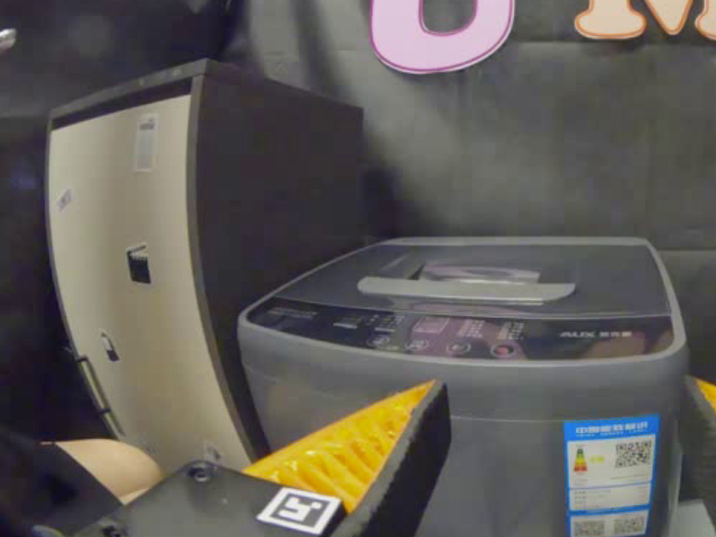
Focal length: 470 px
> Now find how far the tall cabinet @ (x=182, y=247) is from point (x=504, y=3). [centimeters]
65.8 centimeters
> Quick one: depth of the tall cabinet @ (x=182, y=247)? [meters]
0.440 meters
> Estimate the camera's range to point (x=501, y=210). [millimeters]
713 millimeters
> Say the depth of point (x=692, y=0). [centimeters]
47.8 centimeters
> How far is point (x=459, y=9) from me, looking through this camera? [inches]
26.8 inches
